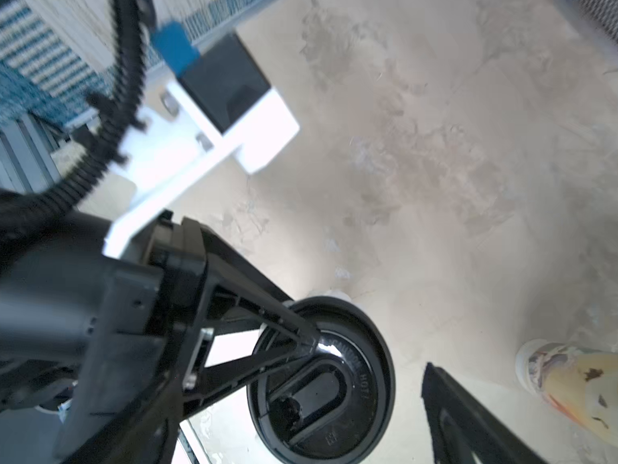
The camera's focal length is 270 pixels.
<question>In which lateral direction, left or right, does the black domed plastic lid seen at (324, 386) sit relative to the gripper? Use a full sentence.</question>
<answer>Relative to my fingers, the black domed plastic lid seen at (324, 386) is on my right.</answer>
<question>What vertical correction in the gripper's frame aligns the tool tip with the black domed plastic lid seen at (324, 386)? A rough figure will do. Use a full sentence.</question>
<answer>The up/down offset of the black domed plastic lid seen at (324, 386) from the tool axis, in the end effector's frame, is 5 cm down.</answer>
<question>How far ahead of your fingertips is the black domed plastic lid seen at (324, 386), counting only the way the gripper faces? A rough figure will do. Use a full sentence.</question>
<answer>Along where the gripper points, the separation between its tips and the black domed plastic lid seen at (324, 386) is 4 cm.</answer>
